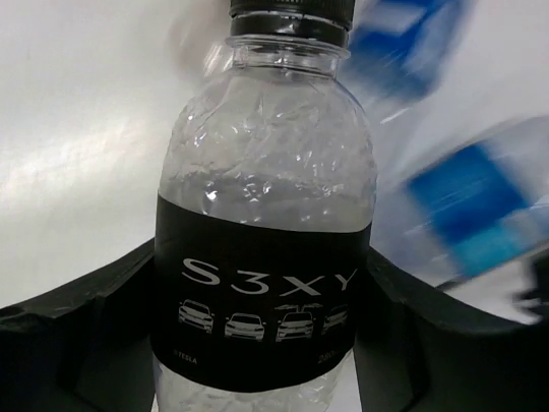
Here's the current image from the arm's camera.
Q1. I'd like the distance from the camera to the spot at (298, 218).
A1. 88 mm.

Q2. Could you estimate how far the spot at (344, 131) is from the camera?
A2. 100 mm.

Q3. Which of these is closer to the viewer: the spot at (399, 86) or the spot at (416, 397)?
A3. The spot at (416, 397).

